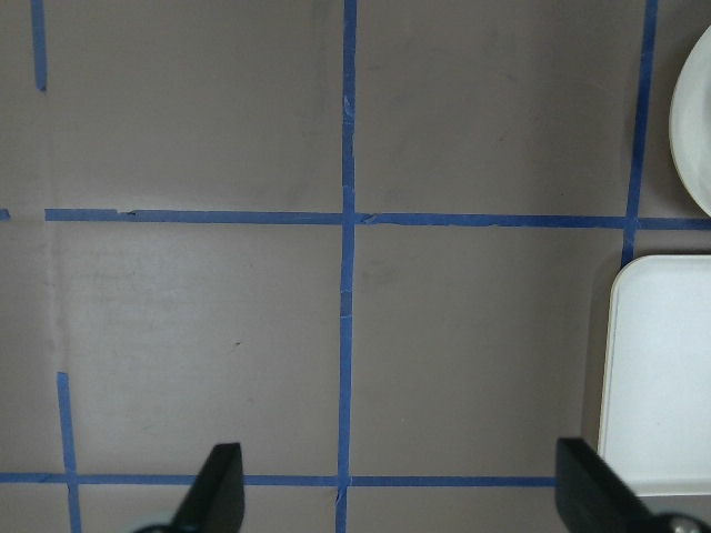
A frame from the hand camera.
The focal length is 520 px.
### Depth reading at the spot at x=186, y=23? (Unit: m) Digits only.
0.401

### How far off is the spot at x=267, y=139 from whoever took this picture? (Unit: m) Digits only.
0.418

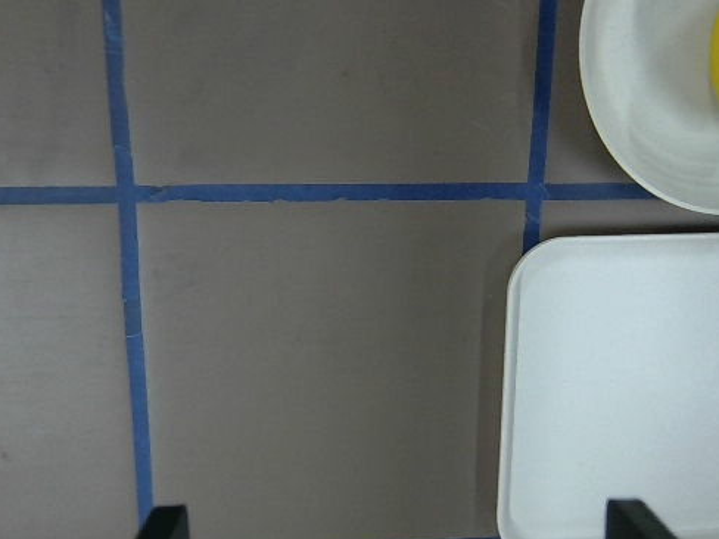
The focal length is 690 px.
### Depth reading at the spot at x=320, y=2? (Unit: m) Digits only.
0.371

### How far off is the spot at x=290, y=533 from whoever took this picture? (Unit: m) Digits only.
0.451

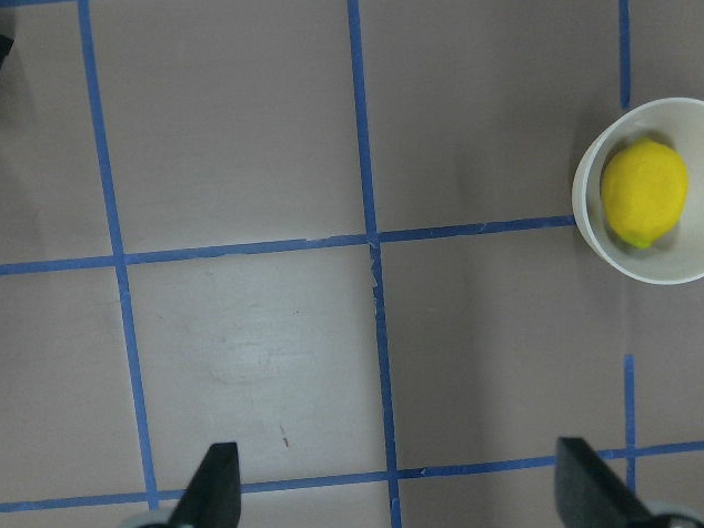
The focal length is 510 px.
### Depth reading at the spot at x=512, y=259? (Unit: m) Digits only.
0.489

### How far off is the spot at x=166, y=203 from whoever took this picture? (Unit: m) Digits only.
0.478

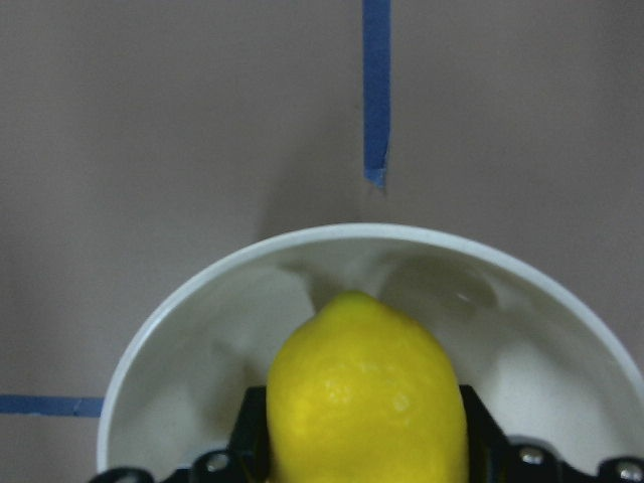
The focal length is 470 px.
### Depth reading at the spot at x=109, y=135? (Unit: m) Digits only.
0.186

### How far off is the spot at x=450, y=83 from whoever took this picture? (Unit: m) Digits only.
0.167

